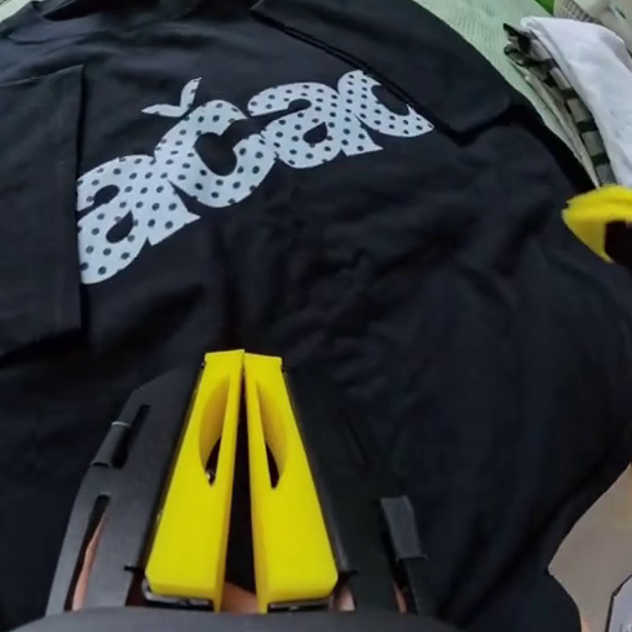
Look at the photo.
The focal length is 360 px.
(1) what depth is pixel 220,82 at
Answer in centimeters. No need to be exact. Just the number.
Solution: 27
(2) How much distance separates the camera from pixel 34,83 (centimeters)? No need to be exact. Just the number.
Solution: 22
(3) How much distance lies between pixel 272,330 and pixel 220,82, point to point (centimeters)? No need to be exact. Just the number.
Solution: 22
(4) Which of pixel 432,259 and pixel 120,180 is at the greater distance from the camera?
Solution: pixel 432,259
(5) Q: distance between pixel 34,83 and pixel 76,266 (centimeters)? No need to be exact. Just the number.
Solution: 20
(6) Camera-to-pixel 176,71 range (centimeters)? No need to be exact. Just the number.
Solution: 26
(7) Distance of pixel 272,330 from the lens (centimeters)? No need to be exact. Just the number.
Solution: 22
